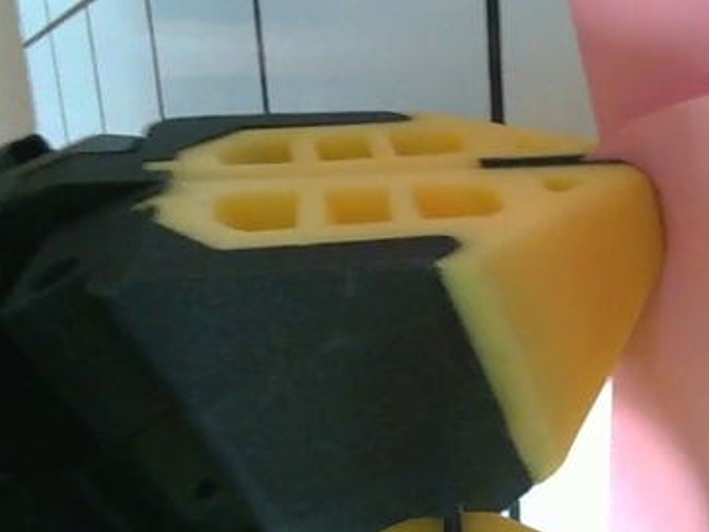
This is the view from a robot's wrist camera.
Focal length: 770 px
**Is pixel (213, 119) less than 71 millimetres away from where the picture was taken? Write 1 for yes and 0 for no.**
0

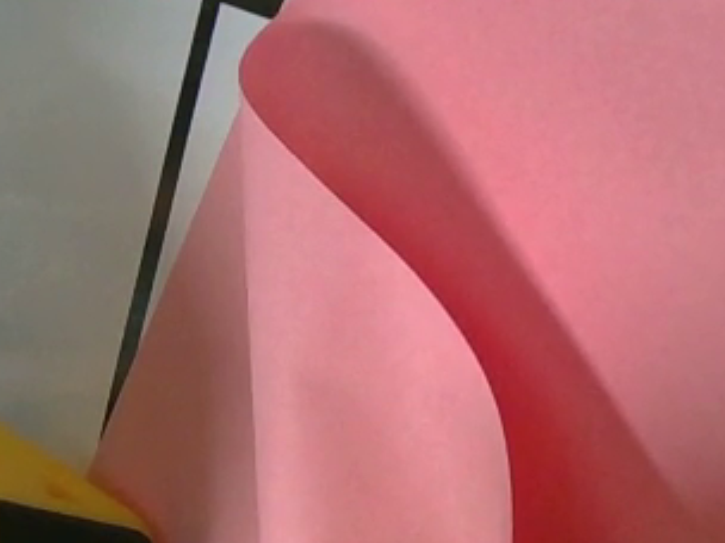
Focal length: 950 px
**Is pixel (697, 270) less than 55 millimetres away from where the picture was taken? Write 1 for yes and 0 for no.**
0

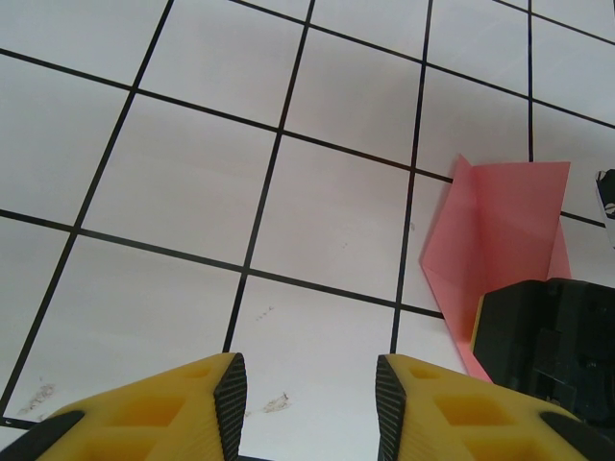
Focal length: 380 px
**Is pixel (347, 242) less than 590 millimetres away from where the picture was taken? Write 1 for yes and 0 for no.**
1

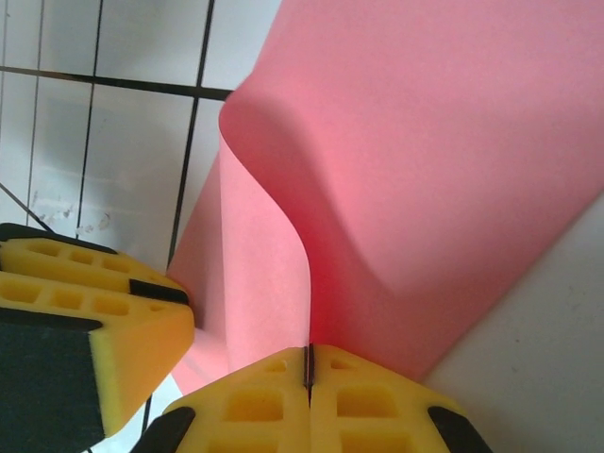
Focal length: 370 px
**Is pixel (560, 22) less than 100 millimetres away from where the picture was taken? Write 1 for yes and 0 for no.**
1

